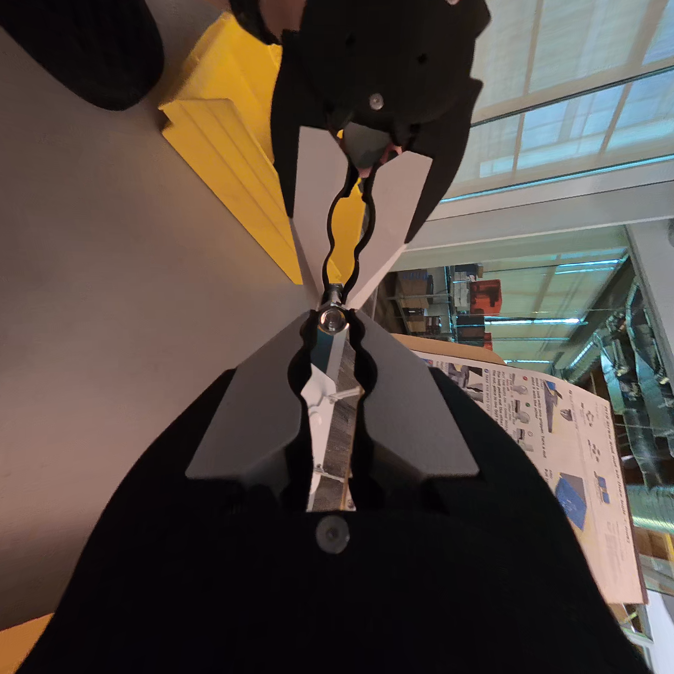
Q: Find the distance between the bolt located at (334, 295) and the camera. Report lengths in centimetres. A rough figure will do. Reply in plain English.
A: The bolt located at (334, 295) has a depth from the camera of 16 centimetres.
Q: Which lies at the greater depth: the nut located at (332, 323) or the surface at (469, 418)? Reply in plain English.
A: Between the nut located at (332, 323) and the surface at (469, 418), the one lying at greater depth is the nut located at (332, 323).
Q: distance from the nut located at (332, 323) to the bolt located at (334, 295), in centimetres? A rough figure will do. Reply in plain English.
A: The bolt located at (334, 295) lies at a distance from the nut located at (332, 323) of about 2 centimetres.
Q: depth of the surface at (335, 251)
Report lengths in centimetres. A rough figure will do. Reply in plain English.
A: The distance between the lens and the surface at (335, 251) is 50 centimetres.
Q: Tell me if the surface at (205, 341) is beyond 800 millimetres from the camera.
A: no
